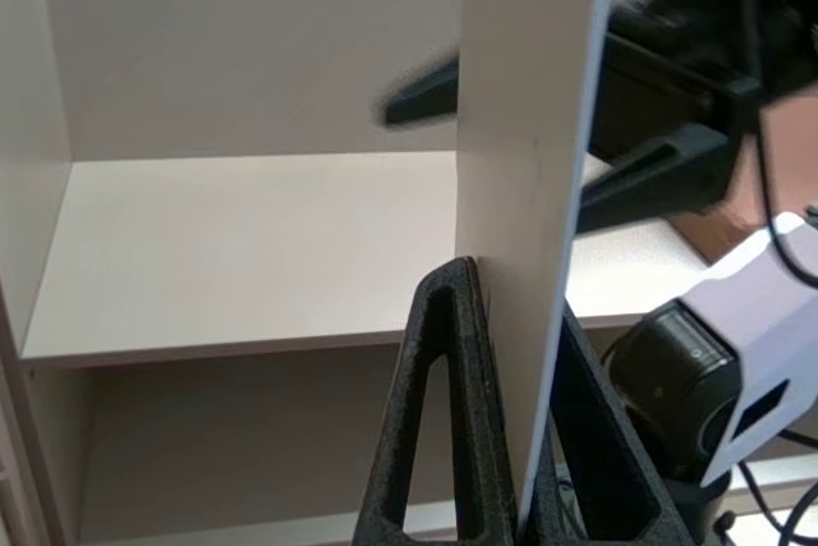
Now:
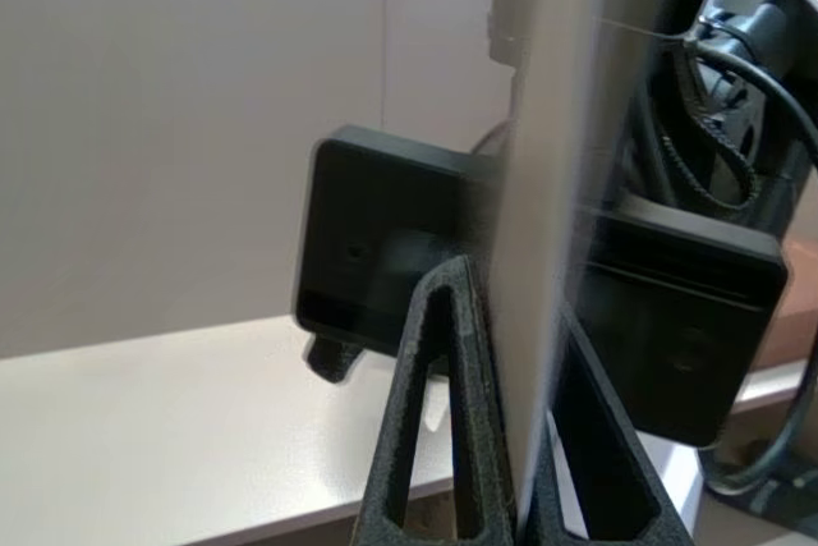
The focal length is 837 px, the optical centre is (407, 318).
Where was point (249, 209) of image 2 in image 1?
[440, 41]
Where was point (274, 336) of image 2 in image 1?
[446, 168]
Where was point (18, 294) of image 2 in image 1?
[223, 99]
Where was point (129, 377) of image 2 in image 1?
[312, 187]
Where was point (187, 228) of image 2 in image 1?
[379, 53]
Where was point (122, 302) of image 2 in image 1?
[312, 117]
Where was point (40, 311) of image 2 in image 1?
[240, 116]
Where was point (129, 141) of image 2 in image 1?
out of view
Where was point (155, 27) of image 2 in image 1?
out of view
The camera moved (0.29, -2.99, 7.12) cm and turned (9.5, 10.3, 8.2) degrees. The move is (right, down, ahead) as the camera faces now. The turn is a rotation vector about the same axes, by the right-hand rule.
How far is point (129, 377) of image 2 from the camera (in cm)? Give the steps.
In image 1: (312, 187)
Lens distortion: small
Corrected for the turn = (312, 187) rotated by (-9.5, -10.3, -8.2) degrees = (148, 351)
Disparity in y = 351 − 377 = -26 px
Pixels from centre = 351 − 318 = 33 px
Depth = (focal length × move down − pixels from centre × move ahead) ÷ disparity = (837 × (-2.99) − 33 × 7.12) ÷ (-26) = (-2502.63 − 234.96) ÷ (-26) = -2737.59 ÷ (-26) = 105.3 cm
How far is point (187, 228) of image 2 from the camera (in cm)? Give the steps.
In image 1: (379, 53)
Lens distortion: small
Corrected for the turn = (379, 53) rotated by (-9.5, -10.3, -8.2) degrees = (202, 212)
Disparity in y = 212 − 228 = -16 px
Pixels from centre = 212 − 318 = -106 px
Depth = (focal length × move down − pixels from centre × move ahead) ÷ disparity = (837 × (-2.99) − (-106) × 7.12) ÷ (-16) = (-2502.63 − (-754.72)) ÷ (-16) = -1747.91 ÷ (-16) = 109.2 cm
